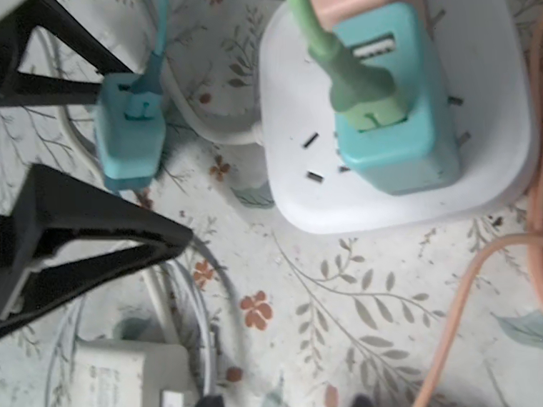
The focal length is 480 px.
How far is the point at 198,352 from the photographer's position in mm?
243

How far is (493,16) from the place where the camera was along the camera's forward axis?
0.492ft

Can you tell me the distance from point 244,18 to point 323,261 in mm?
127

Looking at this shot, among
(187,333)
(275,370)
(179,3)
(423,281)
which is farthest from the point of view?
(179,3)

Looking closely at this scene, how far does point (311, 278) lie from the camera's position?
0.21 m

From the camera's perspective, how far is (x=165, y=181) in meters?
0.27

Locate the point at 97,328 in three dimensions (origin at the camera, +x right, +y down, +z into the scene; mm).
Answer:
(-98, 64, 286)

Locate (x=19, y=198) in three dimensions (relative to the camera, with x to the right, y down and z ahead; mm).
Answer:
(-76, -2, 150)

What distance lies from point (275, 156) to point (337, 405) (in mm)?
97

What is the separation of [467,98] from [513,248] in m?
0.06

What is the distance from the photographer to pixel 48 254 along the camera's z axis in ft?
0.51

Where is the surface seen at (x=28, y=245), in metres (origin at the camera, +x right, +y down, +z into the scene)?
(-0.070, 0.011, 0.144)

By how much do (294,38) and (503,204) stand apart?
0.10 metres

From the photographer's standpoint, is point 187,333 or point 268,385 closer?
point 268,385

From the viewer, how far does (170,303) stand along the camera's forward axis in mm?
258

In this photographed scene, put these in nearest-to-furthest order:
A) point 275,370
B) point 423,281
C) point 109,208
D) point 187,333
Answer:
point 109,208 → point 423,281 → point 275,370 → point 187,333

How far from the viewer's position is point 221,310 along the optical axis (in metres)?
0.24

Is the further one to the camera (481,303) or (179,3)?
(179,3)

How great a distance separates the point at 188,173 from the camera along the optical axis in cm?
26.0

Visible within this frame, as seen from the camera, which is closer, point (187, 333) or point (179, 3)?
point (187, 333)

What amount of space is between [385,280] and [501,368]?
48mm

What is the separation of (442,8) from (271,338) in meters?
0.15

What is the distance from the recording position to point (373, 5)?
0.12m
